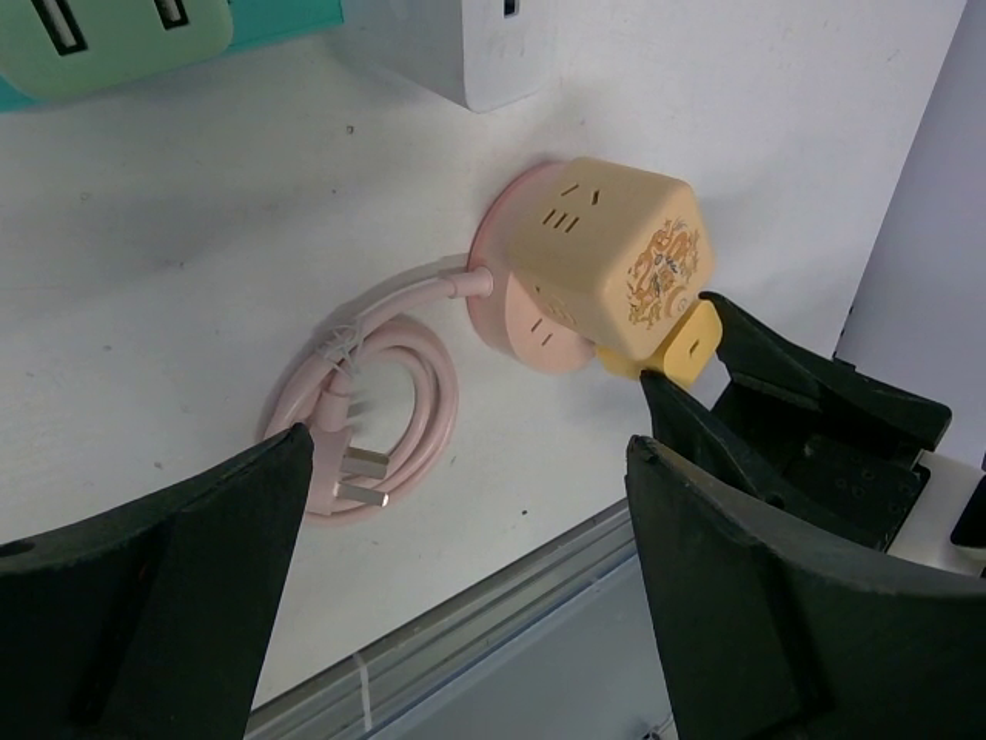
(1) Which way, left or right, would I slide the gripper in a photo edit to move it away from the teal power strip?
Solution: right
(2) To guard the white charger block located at <481, 53> against a sideways collision with the yellow plug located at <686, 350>, on which side of the white charger block located at <481, 53> should a bumper go, left or right?
Solution: right
(3) Shifting my gaze from the teal power strip to the white charger block located at <481, 53> in this shot, do my eyes move right or left?
Solution: right
(4) If you had to point to where the yellow plug isn't, would you point left or right of centre?
Solution: left
(5) Would the teal power strip take up more of the picture if it were relocated to the yellow plug's position?
Solution: no
(6) Suppose the lens is sharp at the distance of the yellow plug. Is the white charger block located at <481, 53> blurry from being in front of the focus or behind the focus?
Solution: in front of the focus
